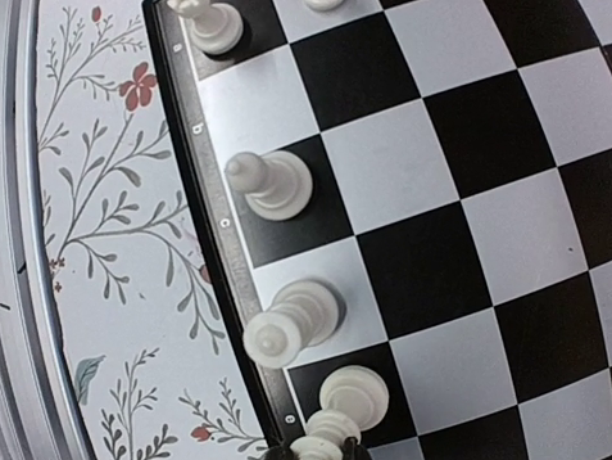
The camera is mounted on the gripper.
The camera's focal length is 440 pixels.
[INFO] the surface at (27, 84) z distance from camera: 7 inches
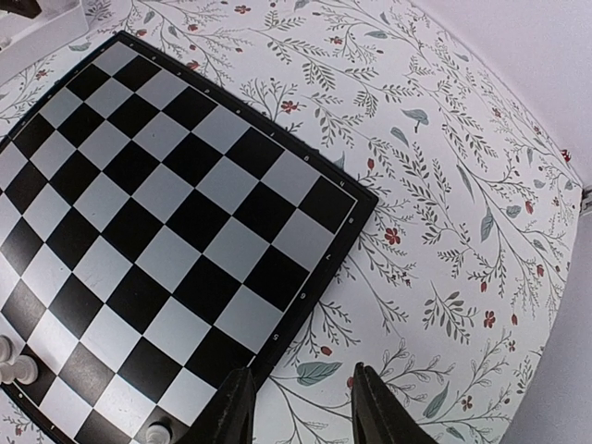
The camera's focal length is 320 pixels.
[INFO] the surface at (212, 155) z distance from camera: 8 inches
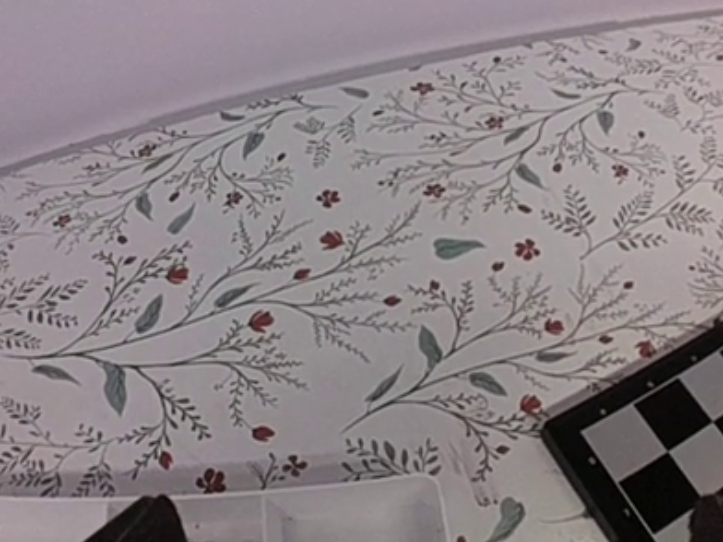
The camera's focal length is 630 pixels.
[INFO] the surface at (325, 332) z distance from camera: 15 inches
